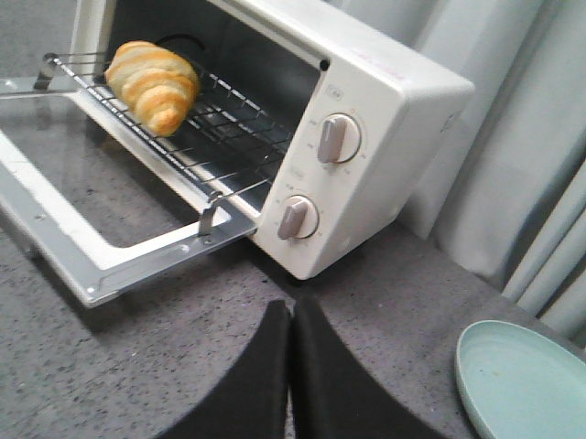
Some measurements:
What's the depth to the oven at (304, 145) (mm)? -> 358 millimeters
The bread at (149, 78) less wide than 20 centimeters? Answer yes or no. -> Yes
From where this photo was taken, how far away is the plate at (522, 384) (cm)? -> 43 centimeters
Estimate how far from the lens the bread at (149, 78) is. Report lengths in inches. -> 16 inches
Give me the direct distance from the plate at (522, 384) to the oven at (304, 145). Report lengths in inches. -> 12 inches
